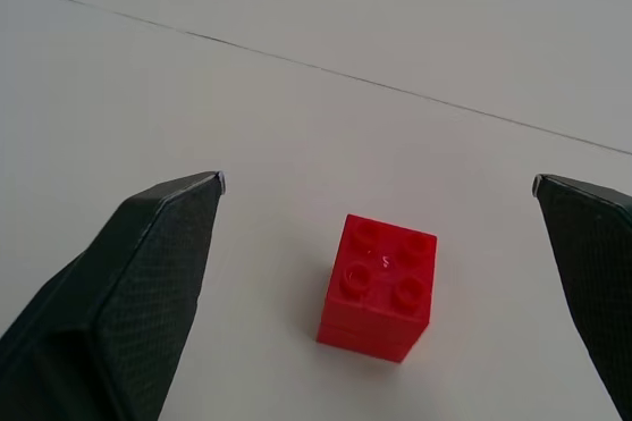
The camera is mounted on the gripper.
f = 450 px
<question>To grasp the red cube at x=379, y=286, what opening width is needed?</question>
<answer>30 mm</answer>
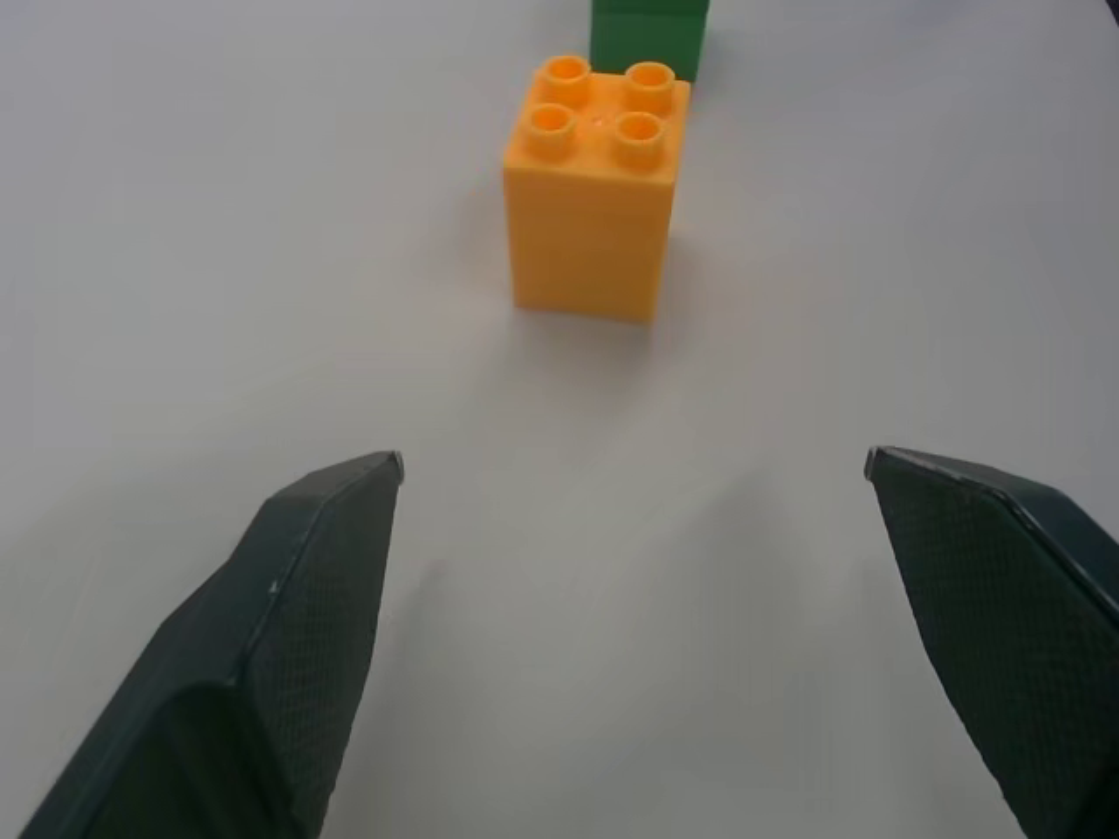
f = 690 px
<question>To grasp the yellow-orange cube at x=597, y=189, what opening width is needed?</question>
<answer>31 mm</answer>
